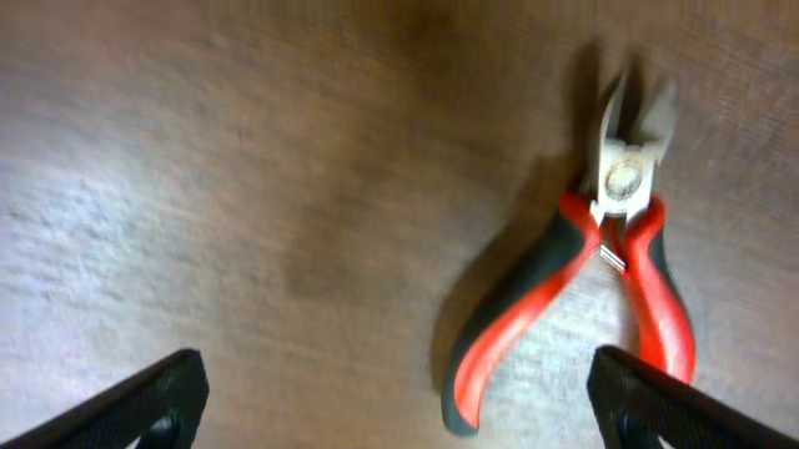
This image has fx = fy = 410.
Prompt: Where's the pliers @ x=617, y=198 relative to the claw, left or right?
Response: right

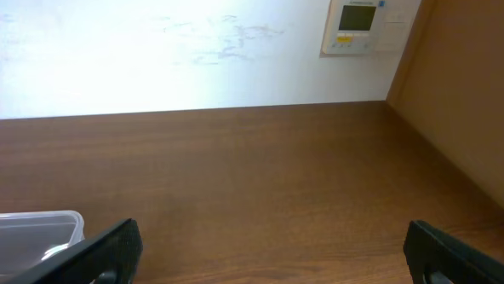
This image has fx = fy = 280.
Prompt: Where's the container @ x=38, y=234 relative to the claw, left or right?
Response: left

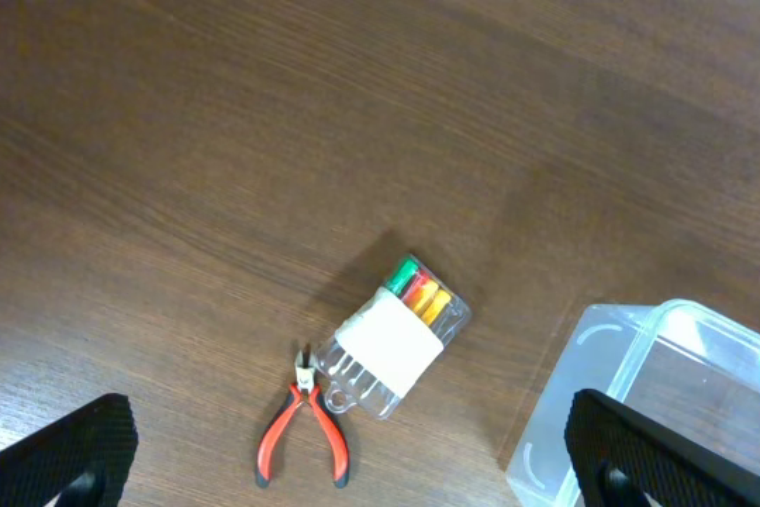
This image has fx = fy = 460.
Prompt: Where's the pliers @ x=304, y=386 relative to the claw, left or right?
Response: left

